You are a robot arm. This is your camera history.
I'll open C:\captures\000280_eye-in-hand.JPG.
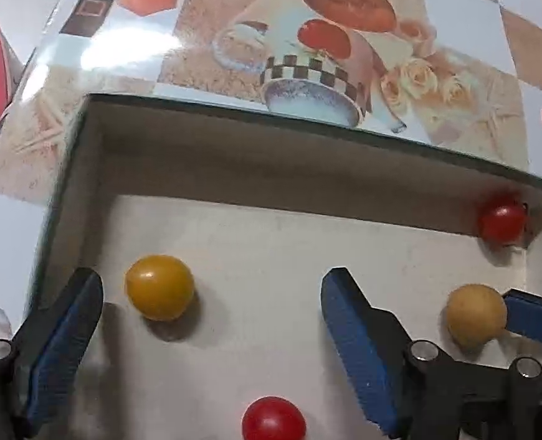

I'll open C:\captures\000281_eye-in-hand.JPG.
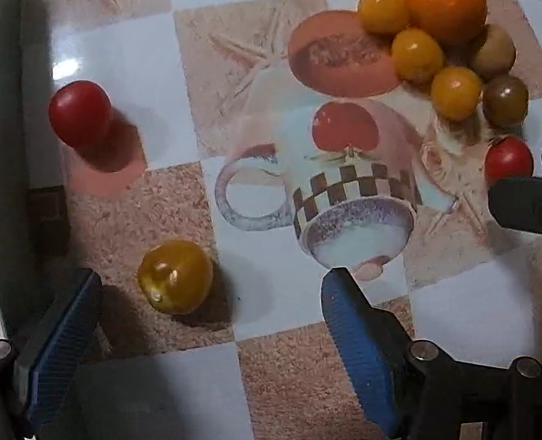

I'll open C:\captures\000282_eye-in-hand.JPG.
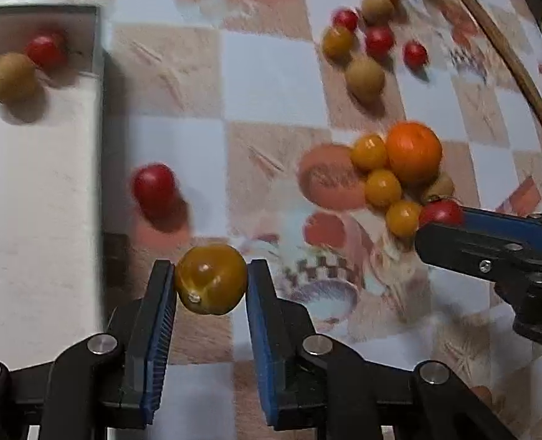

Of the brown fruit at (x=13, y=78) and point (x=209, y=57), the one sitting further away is point (x=209, y=57).
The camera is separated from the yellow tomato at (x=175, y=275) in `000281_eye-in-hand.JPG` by 10.8 cm.
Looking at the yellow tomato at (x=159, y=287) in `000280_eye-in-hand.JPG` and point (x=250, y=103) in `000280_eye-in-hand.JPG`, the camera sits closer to the yellow tomato at (x=159, y=287) in `000280_eye-in-hand.JPG`.
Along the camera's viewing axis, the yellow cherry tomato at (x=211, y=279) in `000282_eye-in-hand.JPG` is 11.2 cm out.
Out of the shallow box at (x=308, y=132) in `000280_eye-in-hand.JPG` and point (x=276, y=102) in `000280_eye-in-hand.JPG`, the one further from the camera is point (x=276, y=102) in `000280_eye-in-hand.JPG`.
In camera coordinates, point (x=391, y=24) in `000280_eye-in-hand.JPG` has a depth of 17.8 cm.
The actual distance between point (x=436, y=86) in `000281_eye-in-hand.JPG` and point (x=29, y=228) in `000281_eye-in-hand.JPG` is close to 16.2 cm.
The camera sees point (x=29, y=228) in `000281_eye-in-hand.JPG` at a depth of 11.5 cm.
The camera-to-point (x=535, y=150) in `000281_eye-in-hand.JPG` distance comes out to 15.5 cm.
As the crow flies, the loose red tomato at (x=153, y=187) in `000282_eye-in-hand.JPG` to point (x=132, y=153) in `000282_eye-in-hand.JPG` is 3.1 cm.
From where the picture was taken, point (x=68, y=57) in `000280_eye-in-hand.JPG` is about 14.4 cm away.
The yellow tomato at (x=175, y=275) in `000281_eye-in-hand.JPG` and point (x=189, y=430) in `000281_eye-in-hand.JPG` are 6.2 cm apart.
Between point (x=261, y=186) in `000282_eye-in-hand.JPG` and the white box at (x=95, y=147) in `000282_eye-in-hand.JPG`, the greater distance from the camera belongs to point (x=261, y=186) in `000282_eye-in-hand.JPG`.
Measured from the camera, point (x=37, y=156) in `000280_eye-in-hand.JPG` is 13.5 cm away.
